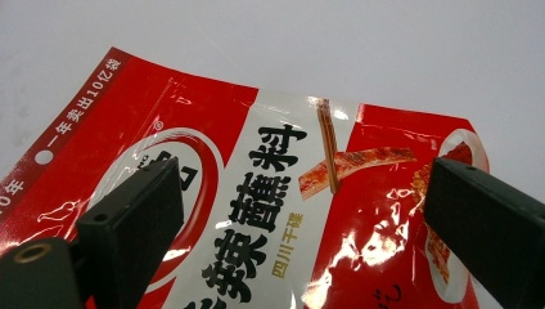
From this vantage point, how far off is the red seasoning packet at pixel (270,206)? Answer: Estimated at 125 mm.
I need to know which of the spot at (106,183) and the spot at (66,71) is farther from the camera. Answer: The spot at (66,71) is further away.
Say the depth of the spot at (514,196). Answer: The spot at (514,196) sits about 66 mm away.
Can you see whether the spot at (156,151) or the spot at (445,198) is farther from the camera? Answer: The spot at (156,151), by depth.
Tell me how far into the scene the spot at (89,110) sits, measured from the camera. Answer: Depth: 161 mm.
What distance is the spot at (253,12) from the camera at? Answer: Roughly 205 mm.
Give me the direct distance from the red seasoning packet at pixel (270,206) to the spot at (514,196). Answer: Approximately 84 mm.
